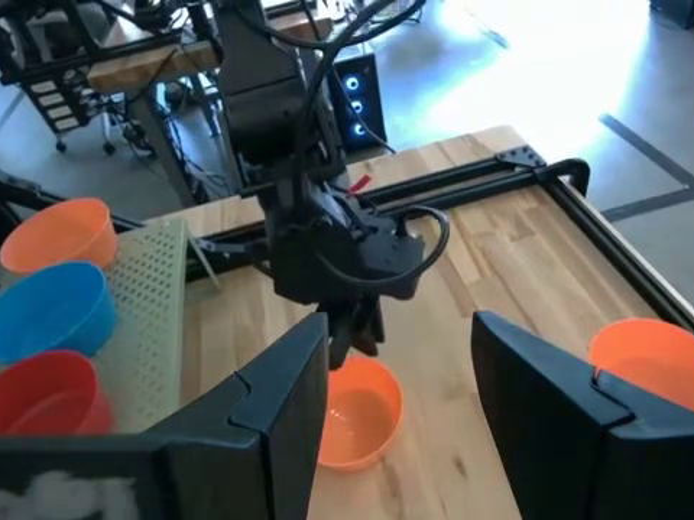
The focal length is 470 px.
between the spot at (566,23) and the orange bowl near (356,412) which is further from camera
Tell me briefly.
Probably the spot at (566,23).

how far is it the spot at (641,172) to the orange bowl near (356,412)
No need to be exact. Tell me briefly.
It's about 7 feet.

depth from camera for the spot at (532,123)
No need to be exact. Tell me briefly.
8 feet or so.

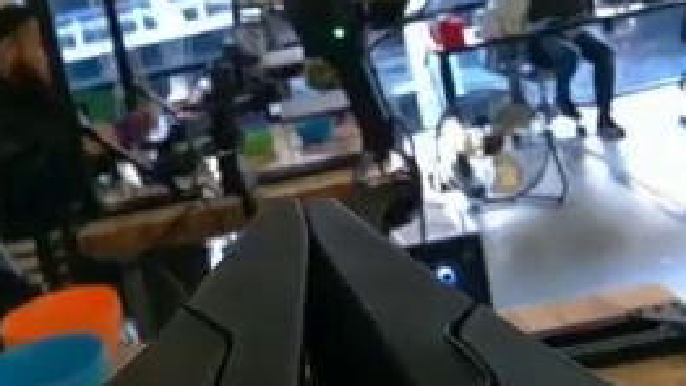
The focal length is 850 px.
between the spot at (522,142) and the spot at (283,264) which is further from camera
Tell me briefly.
Probably the spot at (522,142).

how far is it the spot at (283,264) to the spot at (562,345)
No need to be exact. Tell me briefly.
It's about 3 feet.

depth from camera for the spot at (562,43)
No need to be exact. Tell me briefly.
16 feet or so.

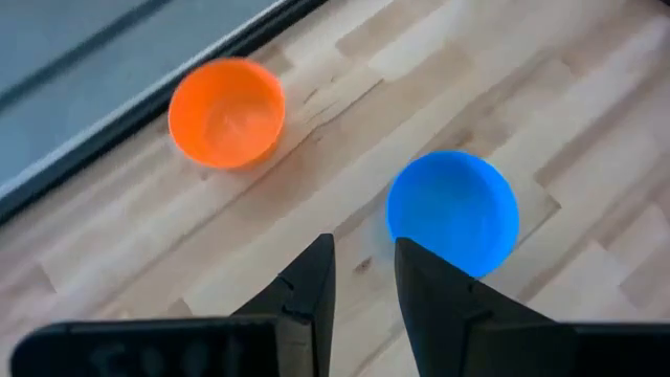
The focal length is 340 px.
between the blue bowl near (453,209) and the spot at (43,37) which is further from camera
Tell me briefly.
Probably the spot at (43,37).

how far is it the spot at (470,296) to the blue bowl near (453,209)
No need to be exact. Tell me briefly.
It's about 1 foot.

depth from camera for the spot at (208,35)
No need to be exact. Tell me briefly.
5 feet or so.

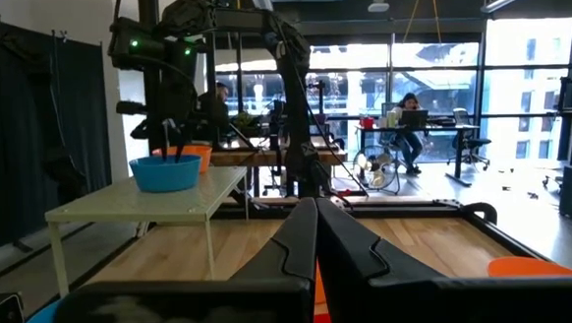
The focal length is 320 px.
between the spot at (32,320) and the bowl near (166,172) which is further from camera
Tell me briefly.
Probably the bowl near (166,172).

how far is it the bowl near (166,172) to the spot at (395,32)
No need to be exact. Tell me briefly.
It's about 14 feet.

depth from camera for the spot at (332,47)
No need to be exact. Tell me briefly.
14 feet or so.

